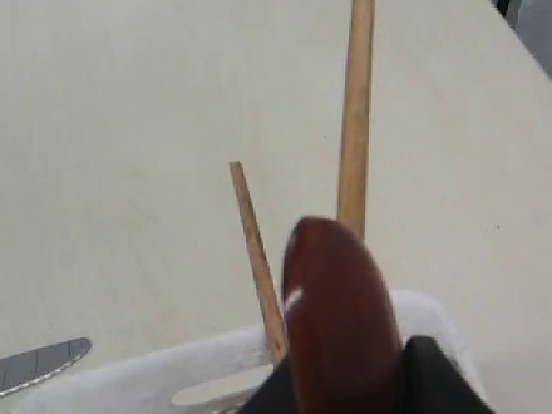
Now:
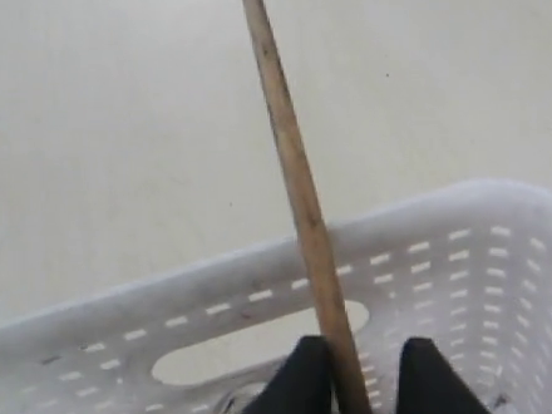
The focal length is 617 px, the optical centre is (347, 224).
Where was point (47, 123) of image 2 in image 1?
[22, 148]
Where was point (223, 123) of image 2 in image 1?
[186, 166]
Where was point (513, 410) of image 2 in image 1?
out of view
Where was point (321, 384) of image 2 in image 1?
on the gripper
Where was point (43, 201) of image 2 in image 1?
[26, 224]
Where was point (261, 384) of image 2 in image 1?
[239, 404]
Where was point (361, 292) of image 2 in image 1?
hidden
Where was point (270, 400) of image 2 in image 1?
on the gripper
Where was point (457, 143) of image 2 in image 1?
[375, 205]
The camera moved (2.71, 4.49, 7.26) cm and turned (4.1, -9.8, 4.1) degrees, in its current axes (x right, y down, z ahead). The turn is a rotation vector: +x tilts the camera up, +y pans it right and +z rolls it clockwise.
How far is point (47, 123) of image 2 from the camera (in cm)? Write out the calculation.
Same point in image 1: (22, 148)
Lens distortion: small
Corrected for the turn = (22, 148) rotated by (-4.1, 9.8, -4.1) degrees = (145, 214)
Parallax in x = 145 - 47 = 98 px
Pixels from centre = 145 - 347 = -202 px
Depth = (focal length × move right - pixels from centre × move ahead) / parallax = (617 × 2.71 - (-202) × 7.26) / 98 = (1672.07 - (-1466.52)) / 98 = 3138.59 / 98 = 32.0 cm
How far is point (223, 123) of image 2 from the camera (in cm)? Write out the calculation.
Same point in image 1: (186, 166)
Lens distortion: small
Corrected for the turn = (186, 166) rotated by (-4.1, 9.8, -4.1) degrees = (293, 219)
Parallax in y = 219 - 123 = 96 px
Pixels from centre = 219 - 224 = -5 px
Depth = (focal length × move down - pixels from centre × move ahead) / parallax = (617 × 4.49 - (-5) × 7.26) / 96 = (2770.33 - (-36.3)) / 96 = 2806.63 / 96 = 29.2 cm
